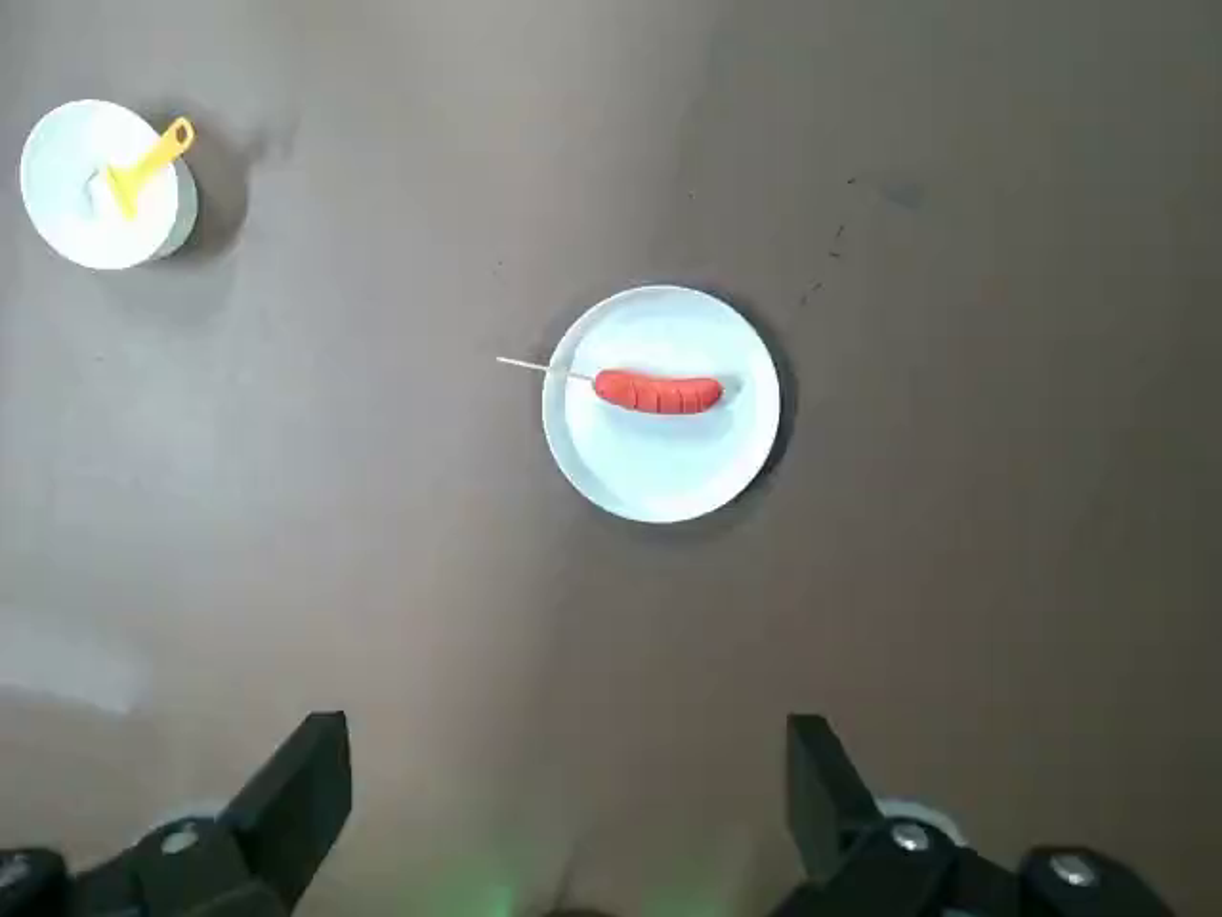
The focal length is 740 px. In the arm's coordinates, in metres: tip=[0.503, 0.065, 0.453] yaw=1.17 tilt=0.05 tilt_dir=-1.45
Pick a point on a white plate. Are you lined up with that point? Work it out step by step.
White plate: at (646, 467)
Going straight down, the gripper lands at: (630, 451)
Error right in the image ≈ 0.013 m
Error up in the image ≈ -0.013 m
Image right, in the arm's axes = (cos(yaw), sin(yaw)) = (cos(1.17), sin(1.17)) = (0.390, 0.921)
Image up, in the arm's axes = (-sin(yaw), cos(yaw)) = (-0.921, 0.390)
Move = error right × image right + error up × image up = 0.013 × (0.390, 0.921) + (-0.013) × (-0.921, 0.390) = (0.017, 0.007) m
Goal = tip + move = (0.503, 0.065) + (0.017, 0.007) = (0.520, 0.072) m
Length of the move = √(0.017² + 0.007²) = 0.018 m
Lined up (within 0.02 m)? 0.018 < 0.02, so yes
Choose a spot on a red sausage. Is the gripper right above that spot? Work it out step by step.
Red sausage: at (631, 390)
Going straight down, the gripper lands at: (630, 451)
Error right in the image ≈ 0.002 m
Error up in the image ≈ 0.050 m
Image right, in the arm's axes = (cos(yaw), sin(yaw)) = (cos(1.17), sin(1.17)) = (0.390, 0.921)
Image up, in the arm's axes = (-sin(yaw), cos(yaw)) = (-0.921, 0.390)
Move = error right × image right + error up × image up = 0.002 × (0.390, 0.921) + 0.050 × (-0.921, 0.390) = (-0.045, 0.021) m
Goal = tip + move = (0.503, 0.065) + (-0.045, 0.021) = (0.458, 0.086) m
Length of the move = √((-0.045)² + 0.021²) = 0.050 m
Lined up (within 0.02 m)? 0.050 ≥ 0.02, so no
